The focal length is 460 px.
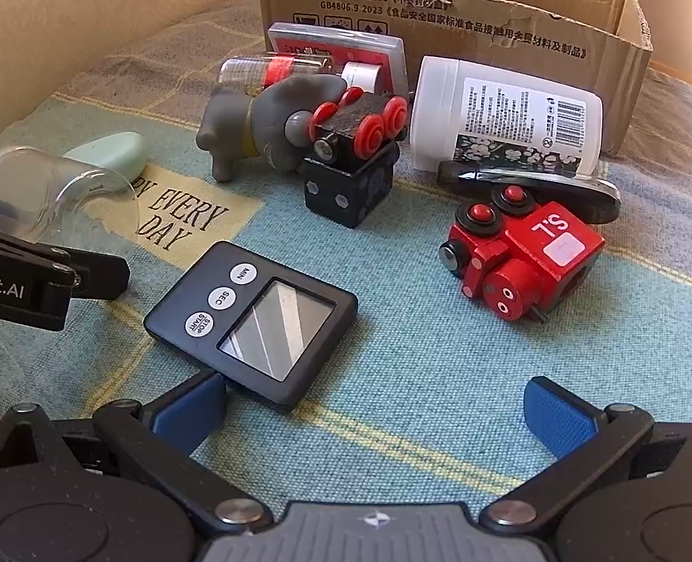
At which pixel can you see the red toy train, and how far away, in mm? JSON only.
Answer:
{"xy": [523, 261], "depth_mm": 158}

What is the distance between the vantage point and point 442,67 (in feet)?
0.586

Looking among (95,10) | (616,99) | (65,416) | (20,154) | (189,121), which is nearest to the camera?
(65,416)

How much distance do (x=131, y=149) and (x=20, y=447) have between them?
19.4 cm

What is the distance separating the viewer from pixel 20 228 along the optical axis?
7.45 inches

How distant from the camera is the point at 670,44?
79.1cm

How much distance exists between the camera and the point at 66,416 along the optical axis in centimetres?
14.3

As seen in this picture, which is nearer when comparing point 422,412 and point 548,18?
point 422,412

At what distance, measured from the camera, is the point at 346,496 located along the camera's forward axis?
0.128m

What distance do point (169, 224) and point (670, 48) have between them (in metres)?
1.168

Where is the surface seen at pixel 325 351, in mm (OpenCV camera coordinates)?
(-7, 24, 156)

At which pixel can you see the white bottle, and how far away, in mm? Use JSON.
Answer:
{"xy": [507, 119], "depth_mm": 171}

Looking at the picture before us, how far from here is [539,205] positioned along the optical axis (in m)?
0.176

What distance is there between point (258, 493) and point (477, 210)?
12.4 centimetres

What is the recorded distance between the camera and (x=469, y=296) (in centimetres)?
17.7

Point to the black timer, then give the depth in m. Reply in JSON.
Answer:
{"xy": [253, 316], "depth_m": 0.164}

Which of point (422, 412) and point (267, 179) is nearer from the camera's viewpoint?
point (422, 412)

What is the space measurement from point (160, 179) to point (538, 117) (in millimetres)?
194

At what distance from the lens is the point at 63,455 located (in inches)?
2.57

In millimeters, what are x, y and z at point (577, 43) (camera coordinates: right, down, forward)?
(121, -126, 198)
